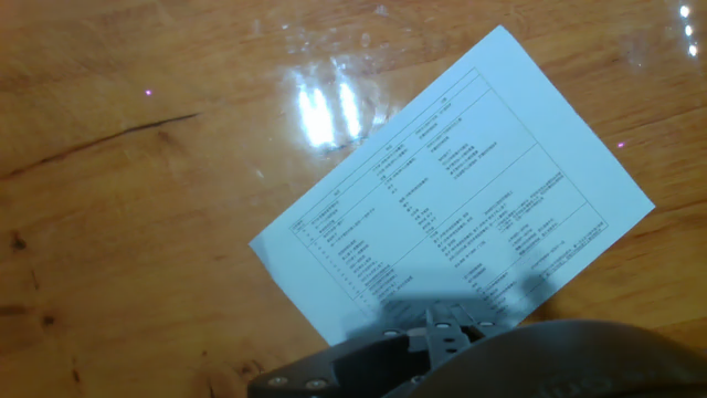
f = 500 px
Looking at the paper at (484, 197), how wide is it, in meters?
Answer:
Around 0.209 m
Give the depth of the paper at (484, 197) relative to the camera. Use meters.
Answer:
Around 0.444 m
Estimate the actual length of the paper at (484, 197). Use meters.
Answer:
Around 0.298 m
